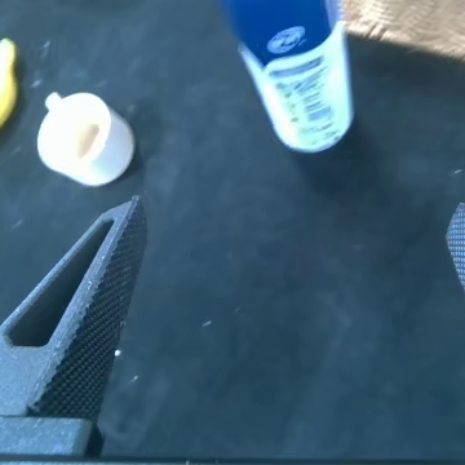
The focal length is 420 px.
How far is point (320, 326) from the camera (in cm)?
25.2
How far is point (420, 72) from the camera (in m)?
0.273
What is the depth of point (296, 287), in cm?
26.1
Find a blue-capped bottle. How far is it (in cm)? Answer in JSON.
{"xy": [295, 65], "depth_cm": 18.7}
